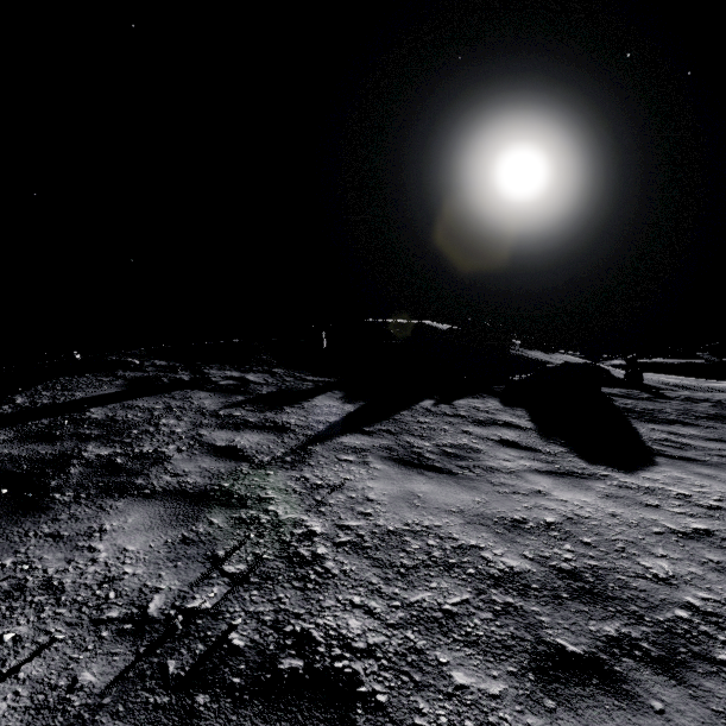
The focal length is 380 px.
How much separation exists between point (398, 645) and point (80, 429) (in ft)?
16.8

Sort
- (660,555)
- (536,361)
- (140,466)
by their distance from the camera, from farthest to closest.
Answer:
(536,361) → (140,466) → (660,555)

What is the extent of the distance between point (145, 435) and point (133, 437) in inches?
5.6

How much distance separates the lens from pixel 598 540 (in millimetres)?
3071

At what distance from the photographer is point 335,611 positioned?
7.43 ft

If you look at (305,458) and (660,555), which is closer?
(660,555)

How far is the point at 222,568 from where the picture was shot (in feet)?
8.62

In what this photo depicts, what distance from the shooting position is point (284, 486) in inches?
155

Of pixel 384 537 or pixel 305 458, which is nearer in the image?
pixel 384 537

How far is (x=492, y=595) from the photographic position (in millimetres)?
2414

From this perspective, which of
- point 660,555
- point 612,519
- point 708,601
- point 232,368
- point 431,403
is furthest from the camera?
point 232,368

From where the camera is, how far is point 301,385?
340 inches

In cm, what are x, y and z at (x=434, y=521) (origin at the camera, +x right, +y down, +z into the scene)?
(63, 140, 332)

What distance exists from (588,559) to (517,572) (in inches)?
24.8

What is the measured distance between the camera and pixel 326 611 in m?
2.26

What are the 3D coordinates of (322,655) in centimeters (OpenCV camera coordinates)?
(-21, 153, 196)

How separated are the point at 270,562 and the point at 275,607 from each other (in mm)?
447

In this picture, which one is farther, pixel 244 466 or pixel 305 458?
pixel 305 458

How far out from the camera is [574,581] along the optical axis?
8.40 ft

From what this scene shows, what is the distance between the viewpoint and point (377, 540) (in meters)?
3.01

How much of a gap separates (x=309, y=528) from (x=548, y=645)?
6.06 feet

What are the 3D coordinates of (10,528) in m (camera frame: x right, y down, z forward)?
(-2.74, 1.29, 2.99)

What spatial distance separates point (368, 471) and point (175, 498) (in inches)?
80.3
